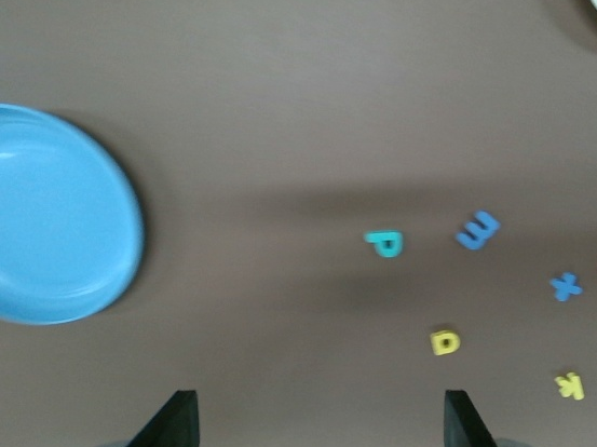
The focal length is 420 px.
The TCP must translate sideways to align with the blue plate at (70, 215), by 24.8 centimeters to the left.
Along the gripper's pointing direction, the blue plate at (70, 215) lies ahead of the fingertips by 22.7 centimeters.
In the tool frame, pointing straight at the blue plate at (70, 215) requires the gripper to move up.
